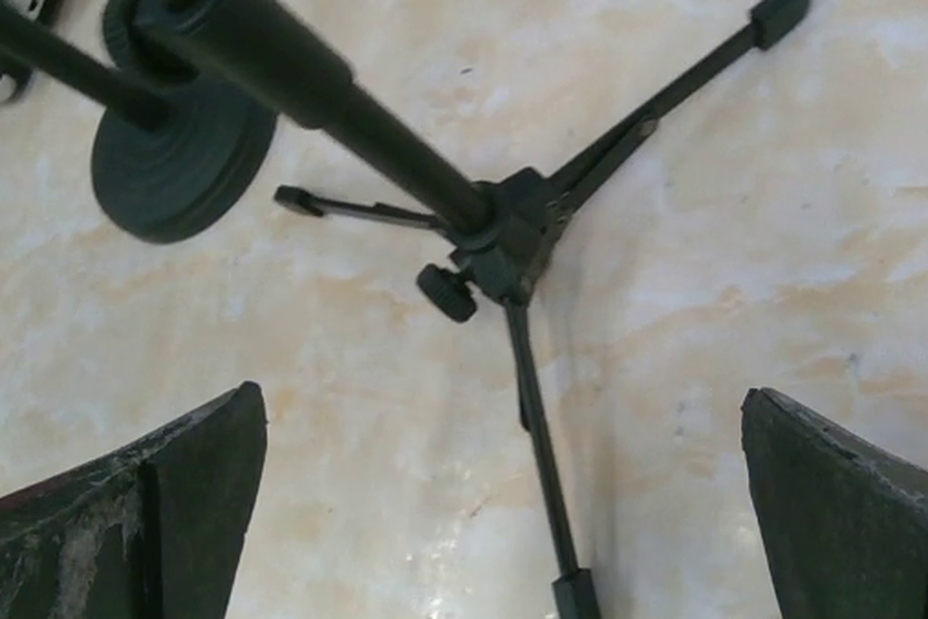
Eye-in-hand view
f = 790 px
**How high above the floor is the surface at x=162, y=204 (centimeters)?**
1.5

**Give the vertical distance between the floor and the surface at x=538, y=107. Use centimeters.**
0.0

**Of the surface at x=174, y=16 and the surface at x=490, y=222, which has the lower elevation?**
surface at x=490, y=222

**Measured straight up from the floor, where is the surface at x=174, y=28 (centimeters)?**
15.6

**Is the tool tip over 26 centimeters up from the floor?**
no

